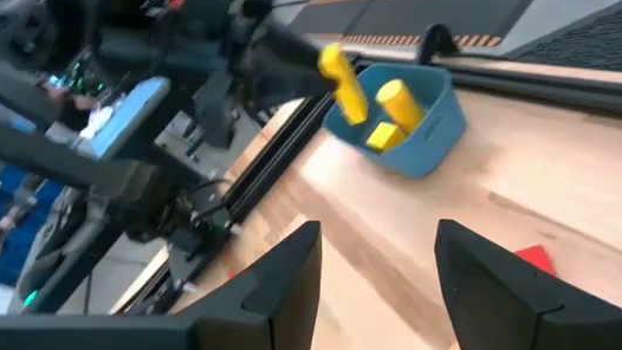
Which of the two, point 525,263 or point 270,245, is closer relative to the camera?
point 525,263

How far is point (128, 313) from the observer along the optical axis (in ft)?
1.998

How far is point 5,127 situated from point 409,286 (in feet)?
1.626

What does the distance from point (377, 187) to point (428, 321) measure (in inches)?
6.63

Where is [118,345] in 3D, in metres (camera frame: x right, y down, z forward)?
(-0.018, 0.016, 0.037)

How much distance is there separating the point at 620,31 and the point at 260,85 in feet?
2.233

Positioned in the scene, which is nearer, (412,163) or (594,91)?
(594,91)

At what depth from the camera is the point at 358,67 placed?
0.599 metres

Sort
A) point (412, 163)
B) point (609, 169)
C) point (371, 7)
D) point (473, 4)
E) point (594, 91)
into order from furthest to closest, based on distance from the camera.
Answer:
point (371, 7), point (473, 4), point (412, 163), point (594, 91), point (609, 169)

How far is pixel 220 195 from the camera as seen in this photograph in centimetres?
64.3

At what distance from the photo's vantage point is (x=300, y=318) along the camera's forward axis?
0.078m

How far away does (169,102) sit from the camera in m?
0.831

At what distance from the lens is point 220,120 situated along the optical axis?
291 millimetres

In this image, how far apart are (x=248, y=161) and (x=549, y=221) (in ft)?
1.733

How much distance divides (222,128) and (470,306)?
24.6 cm

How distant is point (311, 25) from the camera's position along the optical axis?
378.2 cm

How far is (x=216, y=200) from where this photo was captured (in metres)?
0.620

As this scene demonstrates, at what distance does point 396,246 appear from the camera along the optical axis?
0.358 meters

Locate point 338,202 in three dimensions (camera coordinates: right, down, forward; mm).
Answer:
(34, 33, 458)

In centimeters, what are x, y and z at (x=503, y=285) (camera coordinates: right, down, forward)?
(3.5, 2.0, 6.6)

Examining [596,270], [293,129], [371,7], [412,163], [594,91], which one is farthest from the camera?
[371,7]

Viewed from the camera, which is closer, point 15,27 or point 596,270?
point 596,270

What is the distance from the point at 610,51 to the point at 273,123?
61.4 cm
